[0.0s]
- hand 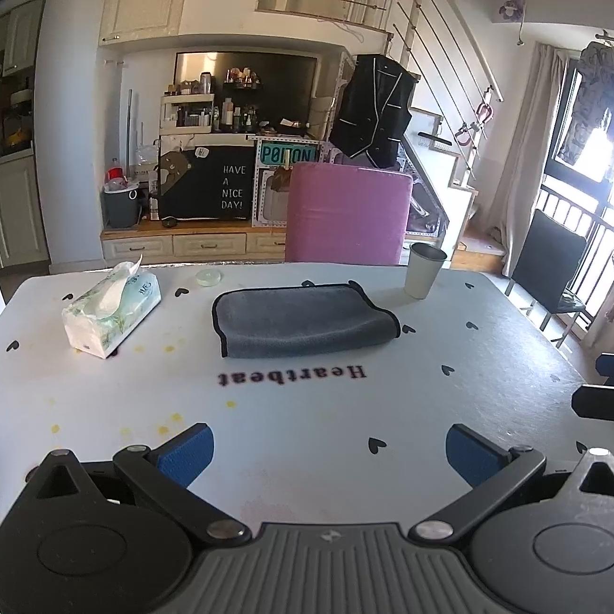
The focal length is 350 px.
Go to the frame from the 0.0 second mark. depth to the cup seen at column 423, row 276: 705 mm
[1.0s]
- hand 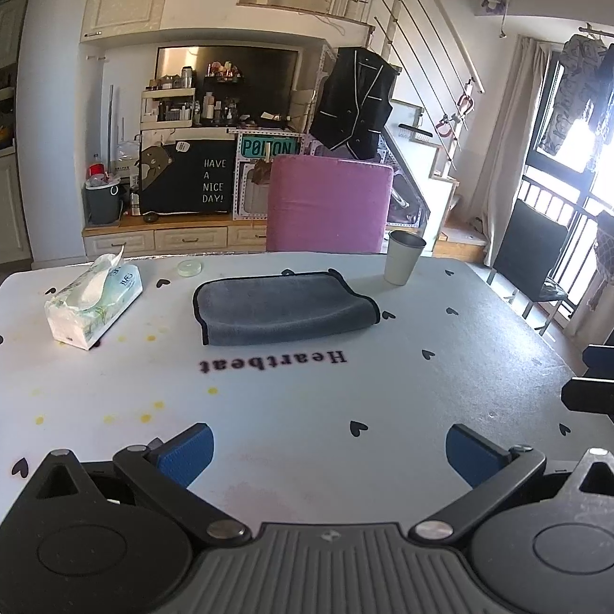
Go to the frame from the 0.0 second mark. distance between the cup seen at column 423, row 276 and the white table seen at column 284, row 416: 428 mm
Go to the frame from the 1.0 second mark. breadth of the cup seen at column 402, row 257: 65 mm
